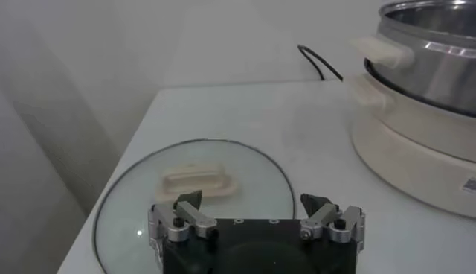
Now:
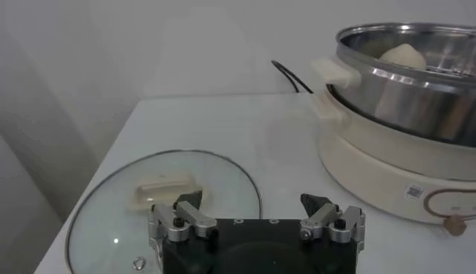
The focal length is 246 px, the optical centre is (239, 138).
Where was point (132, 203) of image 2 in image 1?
[159, 193]
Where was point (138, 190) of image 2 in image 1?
[165, 180]
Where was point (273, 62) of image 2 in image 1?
[299, 47]
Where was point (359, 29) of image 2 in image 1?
[403, 5]
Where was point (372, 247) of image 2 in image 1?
[422, 245]
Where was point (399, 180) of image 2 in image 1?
[454, 171]
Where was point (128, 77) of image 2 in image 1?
[148, 66]
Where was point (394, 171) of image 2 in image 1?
[449, 161]
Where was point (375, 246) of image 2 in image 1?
[426, 244]
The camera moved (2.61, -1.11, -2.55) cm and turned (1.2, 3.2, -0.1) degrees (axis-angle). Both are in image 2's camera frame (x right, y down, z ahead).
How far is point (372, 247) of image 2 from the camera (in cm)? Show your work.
Match in image 1: (422, 245)
Lens distortion: small
Corrected for the turn = (422, 245) rotated by (-1.2, -3.2, 0.1) degrees = (403, 247)
Disparity in x = 403 - 372 = 31 px
Pixels from centre = 403 - 239 = 164 px
Depth = (focal length * move right - pixels from centre * move ahead) / disparity = (246 * 2.61 - 164 * (-2.55)) / 31 = (642.06 - (-418.2)) / 31 = 1060.26 / 31 = 34.2 cm
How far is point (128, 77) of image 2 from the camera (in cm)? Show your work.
Match in image 1: (148, 66)
Lens distortion: small
Corrected for the turn = (148, 66) rotated by (-1.2, -3.2, 0.1) degrees = (133, 70)
Disparity in y = 70 - 77 = -7 px, too small to triangulate
Depth ~ 64.7 cm
